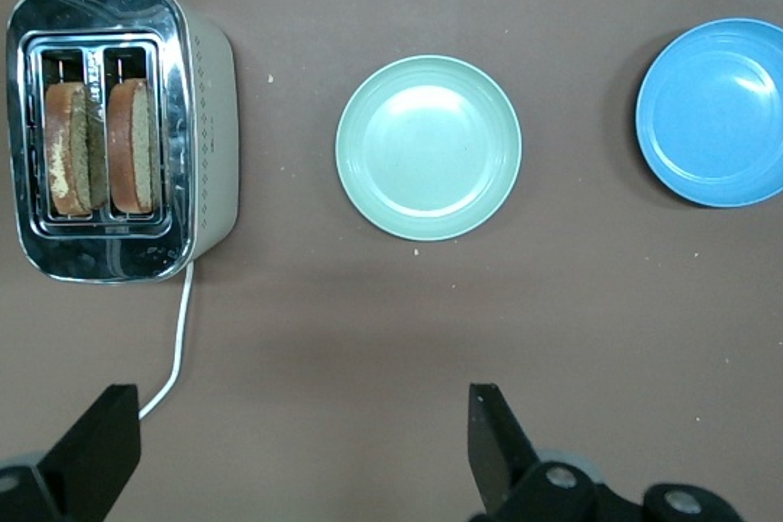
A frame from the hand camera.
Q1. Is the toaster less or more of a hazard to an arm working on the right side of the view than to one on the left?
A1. less

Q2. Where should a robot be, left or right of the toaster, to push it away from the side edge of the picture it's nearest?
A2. left

